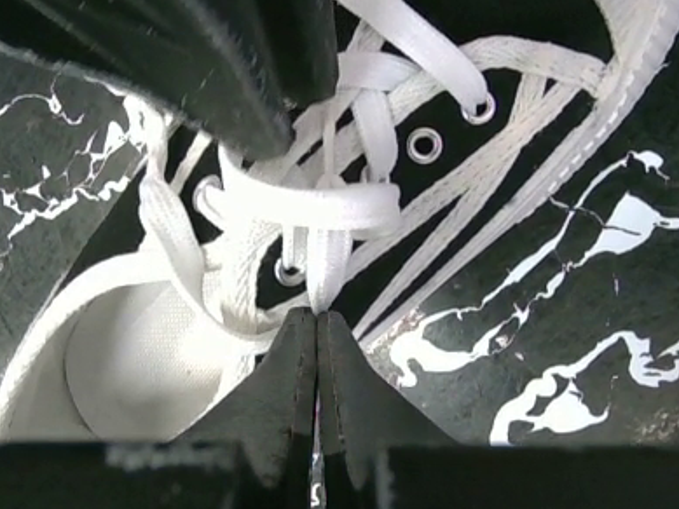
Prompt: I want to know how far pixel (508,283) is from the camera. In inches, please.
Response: ~8.5 inches

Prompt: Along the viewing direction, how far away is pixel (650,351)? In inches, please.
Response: ~8.2 inches

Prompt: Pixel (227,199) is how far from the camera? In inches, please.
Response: ~5.7 inches

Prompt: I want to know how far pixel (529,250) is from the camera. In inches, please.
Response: ~8.3 inches

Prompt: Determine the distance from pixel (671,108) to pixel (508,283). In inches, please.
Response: ~2.7 inches

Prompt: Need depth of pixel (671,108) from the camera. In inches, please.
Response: ~7.6 inches

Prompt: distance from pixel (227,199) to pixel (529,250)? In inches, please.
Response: ~4.2 inches

